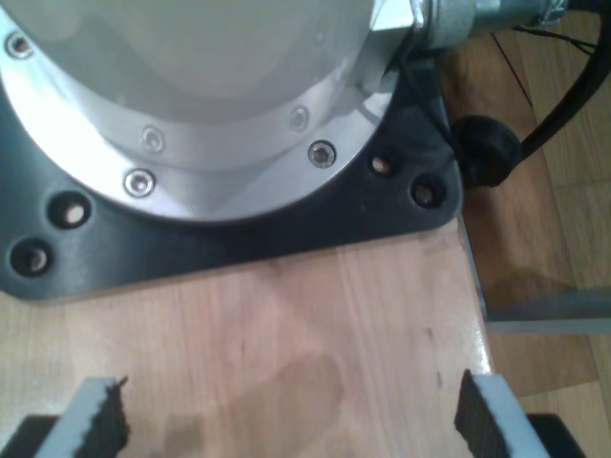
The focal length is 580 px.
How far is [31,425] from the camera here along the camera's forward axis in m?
0.111

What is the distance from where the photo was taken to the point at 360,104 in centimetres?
13.8

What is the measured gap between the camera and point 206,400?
0.179 metres

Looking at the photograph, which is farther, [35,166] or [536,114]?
[536,114]

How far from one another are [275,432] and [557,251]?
3.396 feet

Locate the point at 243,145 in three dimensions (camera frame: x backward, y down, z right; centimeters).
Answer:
(-11.6, -1.8, -1.3)

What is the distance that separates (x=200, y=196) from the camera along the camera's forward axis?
14.9 cm

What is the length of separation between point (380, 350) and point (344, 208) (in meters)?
0.050

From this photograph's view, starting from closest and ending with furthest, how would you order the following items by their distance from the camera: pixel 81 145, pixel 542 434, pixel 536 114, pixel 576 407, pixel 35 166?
pixel 542 434 → pixel 81 145 → pixel 35 166 → pixel 576 407 → pixel 536 114

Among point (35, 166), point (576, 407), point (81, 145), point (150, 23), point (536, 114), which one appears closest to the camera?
point (150, 23)

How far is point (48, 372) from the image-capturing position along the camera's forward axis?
0.571 feet

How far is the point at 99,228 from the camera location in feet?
0.534

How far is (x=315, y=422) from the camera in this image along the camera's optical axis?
18.2 cm

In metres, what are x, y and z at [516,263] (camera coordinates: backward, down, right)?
(-1.084, 0.056, 0.387)

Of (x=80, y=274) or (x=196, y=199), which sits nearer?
(x=196, y=199)

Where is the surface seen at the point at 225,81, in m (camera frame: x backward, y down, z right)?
(-0.089, -0.023, -0.012)

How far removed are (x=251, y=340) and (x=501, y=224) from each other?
98.5cm

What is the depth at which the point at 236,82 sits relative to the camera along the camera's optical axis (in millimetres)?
90

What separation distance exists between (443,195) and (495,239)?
3.088 feet

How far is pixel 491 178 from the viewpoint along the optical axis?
0.204 meters

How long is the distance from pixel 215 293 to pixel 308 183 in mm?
48

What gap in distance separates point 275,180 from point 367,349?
0.226ft
